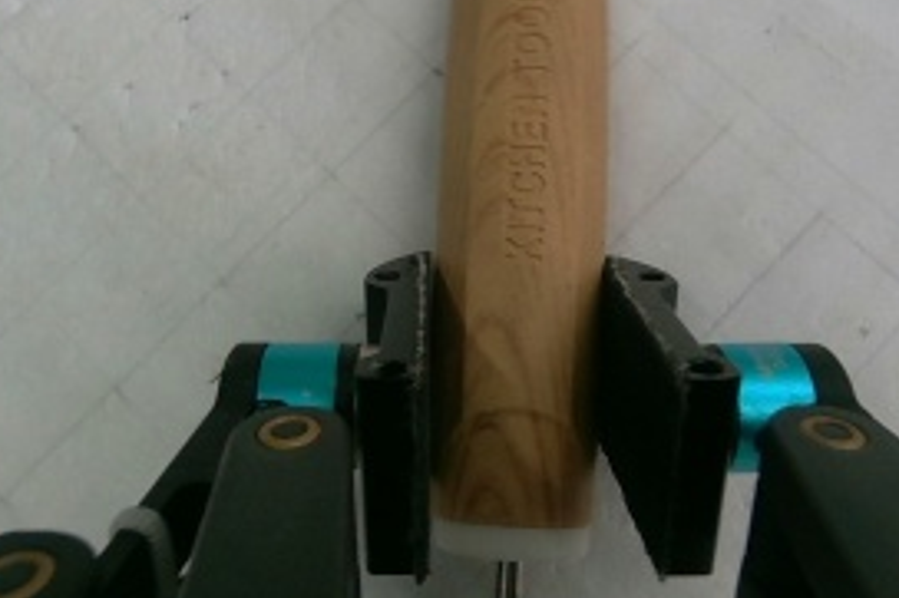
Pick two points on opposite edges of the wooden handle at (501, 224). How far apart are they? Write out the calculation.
Real size ≈ 2.0 cm
Edge pixels: (442, 222), (604, 228)
Size in pixels = sqrt((604 - 442)^2 + (228 - 222)^2) = 162 px
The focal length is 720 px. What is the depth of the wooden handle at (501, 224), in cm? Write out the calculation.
Depth = focal length * real size / size in pixels = 720 * 2.0 / 162 = 8.9 cm
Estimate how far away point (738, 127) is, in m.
0.111
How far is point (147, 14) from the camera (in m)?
0.120
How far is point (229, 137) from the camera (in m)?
0.116
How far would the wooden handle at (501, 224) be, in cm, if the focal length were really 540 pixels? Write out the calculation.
Depth = focal length * real size / size in pixels = 540 * 2.0 / 162 = 6.7 cm
